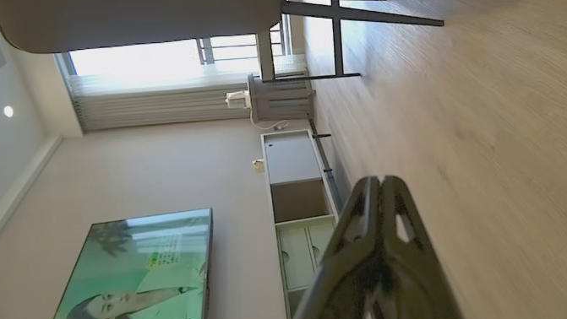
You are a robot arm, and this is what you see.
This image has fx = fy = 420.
Input: Report the depth value at pixel [38, 233]. Measure in m. Just the number.
Output: 3.35
Input: Report the depth value at pixel [182, 307]. Measure in m. Just the number.
Output: 2.56
Input: Report the depth value at pixel [292, 173]. Measure in m. Just the number.
Output: 2.73
Input: Report the depth value at pixel [230, 69]. Measure in m. Just the number.
Output: 4.19
Input: Report the depth value at pixel [14, 199]. Measure in m. Just the number.
Output: 3.65
Input: Report the depth value at pixel [490, 55]. Measure in m. Just the number.
Output: 0.80
Input: Quick one: depth of pixel [287, 51]? Measure in m. Just the number.
Output: 4.16
